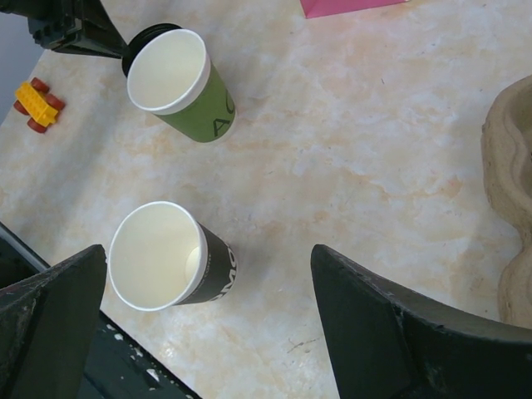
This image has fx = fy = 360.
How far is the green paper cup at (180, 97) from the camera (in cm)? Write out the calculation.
True span ~ 11.6 cm
Edges: (151, 39), (202, 141)
Span in pixels = sqrt((202 - 151)**2 + (141 - 39)**2) = 114 px
Distance from the camera = focal length * true span / span in pixels = 360 * 11.6 / 114 = 36.6 cm
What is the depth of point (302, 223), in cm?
35.5
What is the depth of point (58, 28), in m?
0.368
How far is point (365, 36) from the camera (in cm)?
38.4
